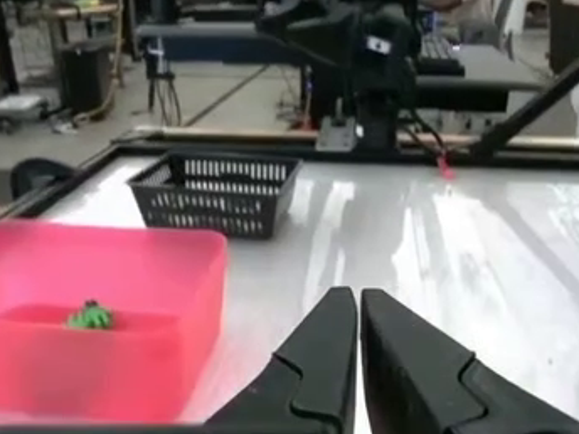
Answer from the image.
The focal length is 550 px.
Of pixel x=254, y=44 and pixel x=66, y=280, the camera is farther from pixel x=254, y=44.
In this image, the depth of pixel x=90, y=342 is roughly 283 mm.
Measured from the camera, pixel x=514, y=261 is 486 mm away.
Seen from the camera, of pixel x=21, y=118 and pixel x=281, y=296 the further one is pixel x=21, y=118.
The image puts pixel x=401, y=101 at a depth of 715 mm.
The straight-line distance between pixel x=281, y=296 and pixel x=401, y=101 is 384 mm.
